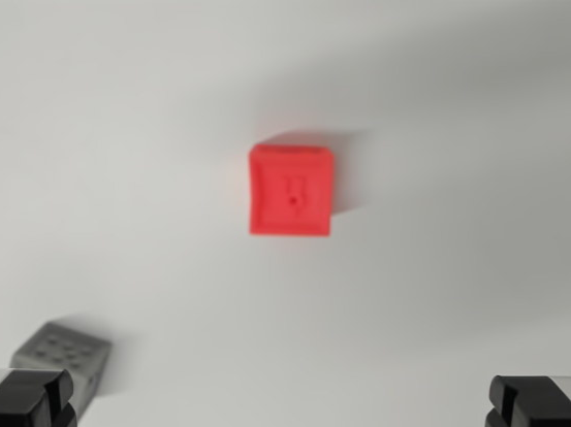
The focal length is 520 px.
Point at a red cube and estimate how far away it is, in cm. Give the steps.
Location: (291, 175)
Endpoints: (251, 189), (331, 191)
Span in pixels = √((331 − 251)² + (191 − 189)²) = 80 px
Physical span ≈ 5.2 cm
Depth = focal length × physical span ÷ span in pixels = 520 × 5.2 ÷ 80 = 33.8 cm
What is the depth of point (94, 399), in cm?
43.5
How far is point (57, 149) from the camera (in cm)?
37.6
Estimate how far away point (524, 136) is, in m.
0.374
